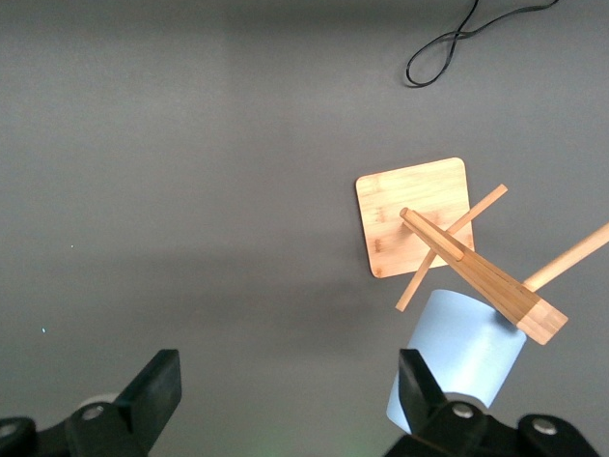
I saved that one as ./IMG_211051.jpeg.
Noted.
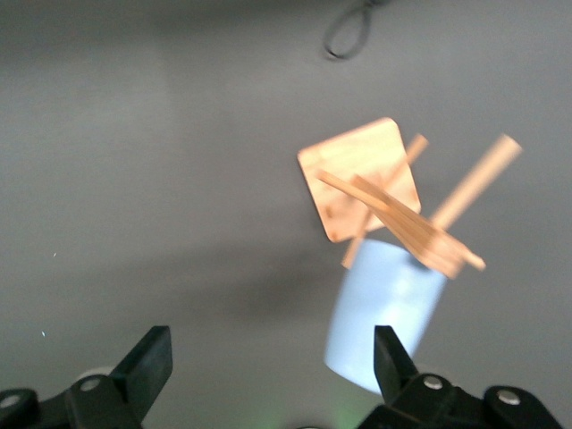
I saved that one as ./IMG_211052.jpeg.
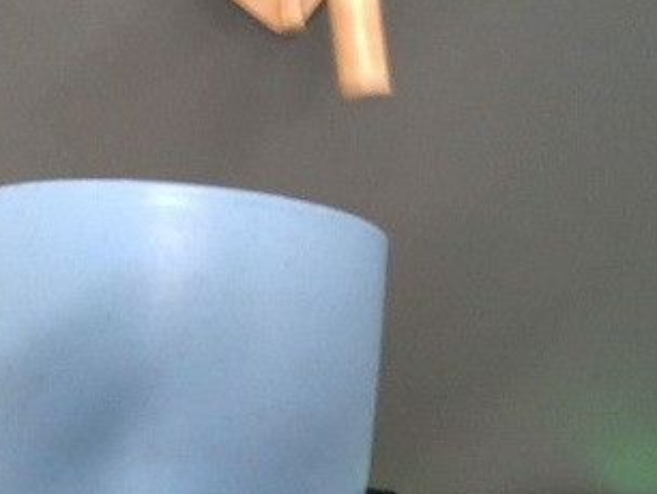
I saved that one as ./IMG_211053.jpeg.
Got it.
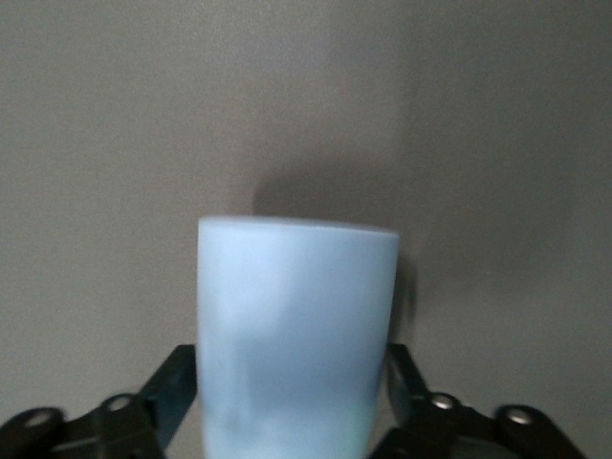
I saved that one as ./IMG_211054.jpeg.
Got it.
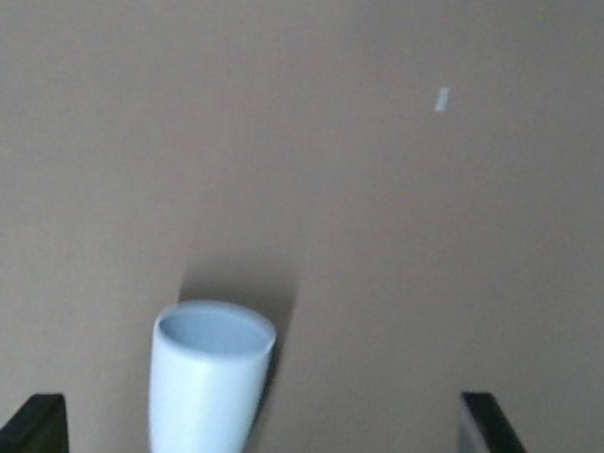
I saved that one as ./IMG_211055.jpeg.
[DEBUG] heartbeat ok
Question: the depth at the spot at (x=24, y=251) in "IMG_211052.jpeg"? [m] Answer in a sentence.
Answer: The distance between the camera and the spot at (x=24, y=251) in "IMG_211052.jpeg" comes out to 0.598 m.

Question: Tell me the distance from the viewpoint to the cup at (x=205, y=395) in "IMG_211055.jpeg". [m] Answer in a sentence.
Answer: Seen from the camera, the cup at (x=205, y=395) in "IMG_211055.jpeg" lies at a depth of 0.430 m.

